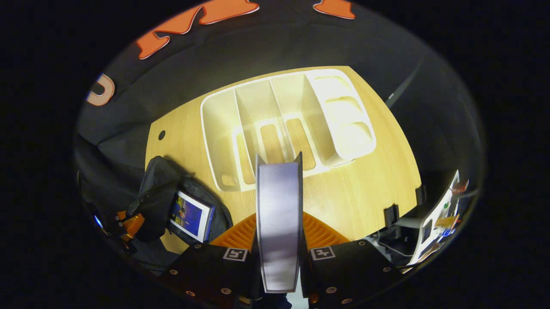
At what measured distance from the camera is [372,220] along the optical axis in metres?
0.282

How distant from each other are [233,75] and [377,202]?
655 mm

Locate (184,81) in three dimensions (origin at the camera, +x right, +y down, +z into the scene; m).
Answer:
(-0.306, -0.290, 0.312)

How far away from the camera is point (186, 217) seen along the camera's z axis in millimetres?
314

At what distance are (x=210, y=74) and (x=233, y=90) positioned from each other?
22.2cm

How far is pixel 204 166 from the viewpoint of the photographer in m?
0.388

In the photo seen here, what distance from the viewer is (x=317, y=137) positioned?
1.011 feet

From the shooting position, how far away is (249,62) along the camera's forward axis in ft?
1.107

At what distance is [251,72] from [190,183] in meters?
0.472

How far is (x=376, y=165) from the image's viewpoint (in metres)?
0.312

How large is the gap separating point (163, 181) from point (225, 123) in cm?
28.8

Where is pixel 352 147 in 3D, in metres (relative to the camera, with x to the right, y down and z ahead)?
(0.132, -0.020, 0.212)

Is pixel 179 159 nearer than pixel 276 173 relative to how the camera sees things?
No

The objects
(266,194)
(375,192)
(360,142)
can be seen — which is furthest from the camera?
(375,192)

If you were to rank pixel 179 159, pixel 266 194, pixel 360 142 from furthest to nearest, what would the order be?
1. pixel 179 159
2. pixel 360 142
3. pixel 266 194

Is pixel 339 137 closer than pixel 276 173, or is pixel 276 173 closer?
pixel 276 173

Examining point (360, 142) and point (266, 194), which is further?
point (360, 142)

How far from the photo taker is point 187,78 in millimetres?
304

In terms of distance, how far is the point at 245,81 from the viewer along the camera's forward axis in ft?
1.460

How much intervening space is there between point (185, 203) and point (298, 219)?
0.369 meters

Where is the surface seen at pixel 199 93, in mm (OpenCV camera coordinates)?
(-299, -286, 422)

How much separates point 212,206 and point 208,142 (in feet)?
0.694

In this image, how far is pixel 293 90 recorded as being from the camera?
279 mm
